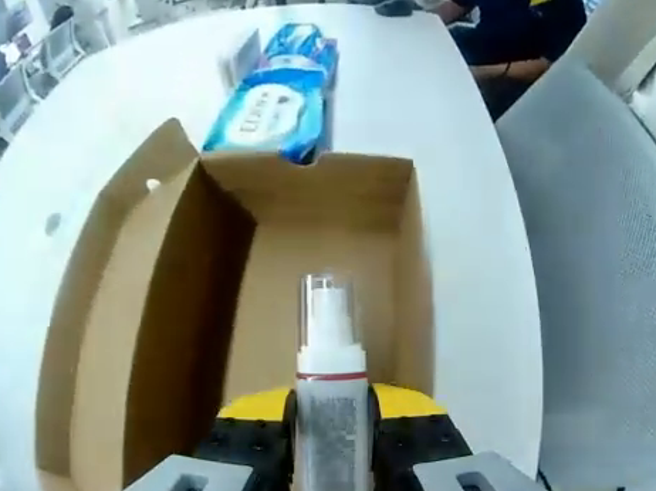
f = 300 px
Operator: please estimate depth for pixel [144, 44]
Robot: The depth of pixel [144, 44] is 572 mm.
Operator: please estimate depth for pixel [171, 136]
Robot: The depth of pixel [171, 136] is 194 mm.
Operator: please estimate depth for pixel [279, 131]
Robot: The depth of pixel [279, 131] is 282 mm.
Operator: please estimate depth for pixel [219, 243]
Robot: The depth of pixel [219, 243] is 230 mm.
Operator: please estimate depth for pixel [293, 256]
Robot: The depth of pixel [293, 256] is 256 mm.
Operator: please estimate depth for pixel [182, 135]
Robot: The depth of pixel [182, 135] is 192 mm.
